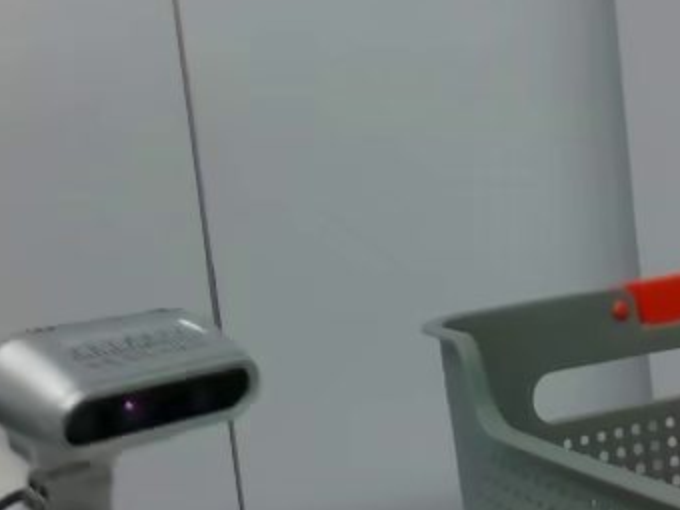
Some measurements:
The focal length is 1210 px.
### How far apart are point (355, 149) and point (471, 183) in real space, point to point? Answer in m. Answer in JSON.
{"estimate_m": 0.10}

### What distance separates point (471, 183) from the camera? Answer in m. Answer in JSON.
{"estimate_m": 0.93}

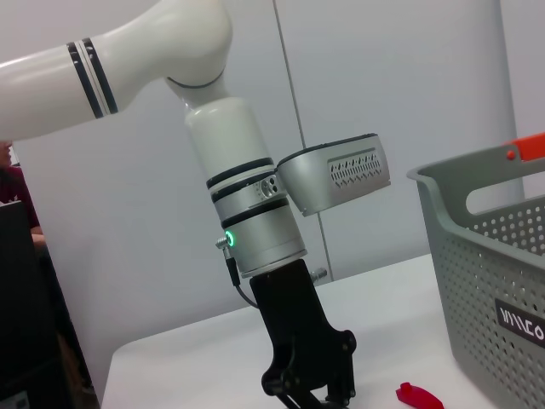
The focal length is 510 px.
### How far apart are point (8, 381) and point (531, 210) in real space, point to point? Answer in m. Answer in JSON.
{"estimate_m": 0.68}

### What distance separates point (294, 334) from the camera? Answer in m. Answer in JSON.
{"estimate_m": 0.43}

